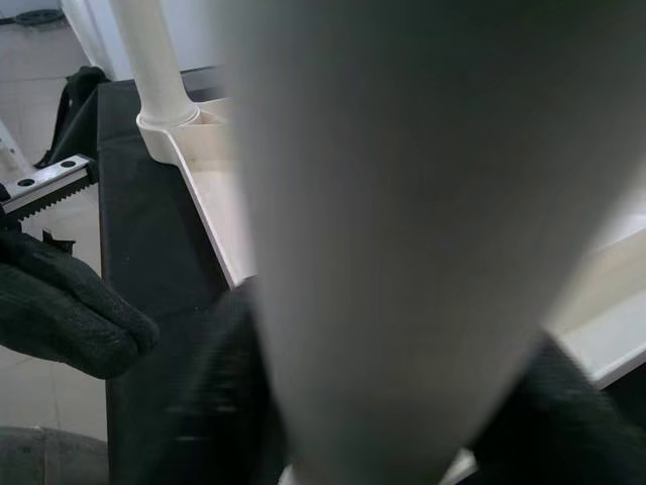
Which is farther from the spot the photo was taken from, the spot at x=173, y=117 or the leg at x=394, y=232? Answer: The spot at x=173, y=117, I'd say.
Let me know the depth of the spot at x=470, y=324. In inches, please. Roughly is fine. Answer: Roughly 2 inches.
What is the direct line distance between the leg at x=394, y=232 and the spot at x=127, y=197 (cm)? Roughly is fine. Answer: About 35 centimeters.
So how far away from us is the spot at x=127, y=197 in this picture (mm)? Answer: Approximately 351 millimeters.
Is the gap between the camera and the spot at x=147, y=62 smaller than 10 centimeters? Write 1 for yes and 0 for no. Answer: 0
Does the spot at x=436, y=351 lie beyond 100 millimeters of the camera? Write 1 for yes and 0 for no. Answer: 0
